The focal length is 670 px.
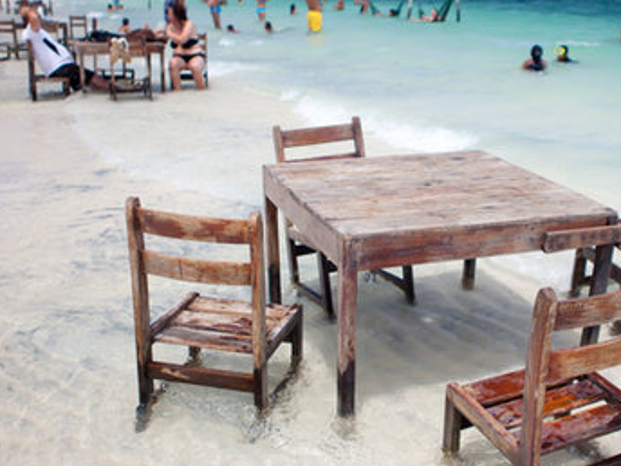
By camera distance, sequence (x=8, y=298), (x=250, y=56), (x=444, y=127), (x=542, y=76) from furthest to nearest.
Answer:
(x=250, y=56) > (x=542, y=76) > (x=444, y=127) > (x=8, y=298)

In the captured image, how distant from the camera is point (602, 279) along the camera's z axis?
3.16 m

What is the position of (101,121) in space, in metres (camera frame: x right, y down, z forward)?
(-2.87, -1.57, 9.99)

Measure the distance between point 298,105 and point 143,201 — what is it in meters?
5.89

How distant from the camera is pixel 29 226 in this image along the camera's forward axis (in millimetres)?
5808

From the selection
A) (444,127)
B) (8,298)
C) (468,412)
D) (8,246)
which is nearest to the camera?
(468,412)

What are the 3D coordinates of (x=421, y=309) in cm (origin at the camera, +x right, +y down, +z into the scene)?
(71, 49, 422)

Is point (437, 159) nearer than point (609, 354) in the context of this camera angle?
No

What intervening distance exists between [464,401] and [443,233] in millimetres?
698

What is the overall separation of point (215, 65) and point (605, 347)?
618 inches

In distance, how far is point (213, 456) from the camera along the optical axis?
2.98 meters

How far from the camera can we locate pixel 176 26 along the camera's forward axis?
1234cm

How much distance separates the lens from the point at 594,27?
92.5 feet

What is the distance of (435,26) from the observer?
29715 millimetres

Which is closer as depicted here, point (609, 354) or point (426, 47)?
point (609, 354)

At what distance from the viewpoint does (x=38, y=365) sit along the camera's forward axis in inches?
148

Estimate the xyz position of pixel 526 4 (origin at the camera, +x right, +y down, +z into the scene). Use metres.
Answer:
(16.28, -17.34, 48.64)

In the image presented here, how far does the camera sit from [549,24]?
30509mm

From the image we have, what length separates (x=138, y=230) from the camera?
2.82 m

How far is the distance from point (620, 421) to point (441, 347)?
1.44 m

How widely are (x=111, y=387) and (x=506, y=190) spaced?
7.22ft

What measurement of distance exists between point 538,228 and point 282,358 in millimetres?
1605

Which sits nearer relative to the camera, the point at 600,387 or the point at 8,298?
the point at 600,387
